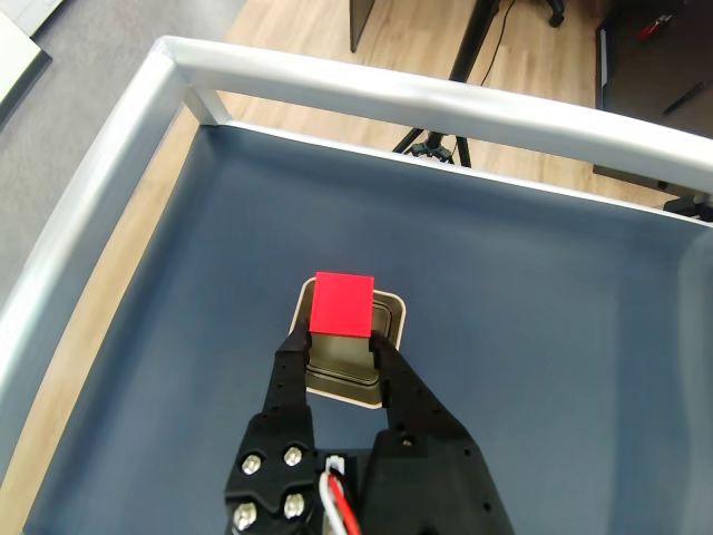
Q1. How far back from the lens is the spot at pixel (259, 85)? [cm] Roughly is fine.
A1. 22 cm

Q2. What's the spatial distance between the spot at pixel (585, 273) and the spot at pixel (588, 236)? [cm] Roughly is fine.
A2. 4 cm

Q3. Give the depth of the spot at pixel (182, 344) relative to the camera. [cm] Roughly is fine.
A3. 24 cm

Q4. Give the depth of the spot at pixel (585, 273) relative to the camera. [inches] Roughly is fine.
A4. 10 in

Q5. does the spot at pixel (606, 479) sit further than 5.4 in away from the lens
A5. yes

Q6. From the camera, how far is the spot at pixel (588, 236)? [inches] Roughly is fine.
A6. 10 in

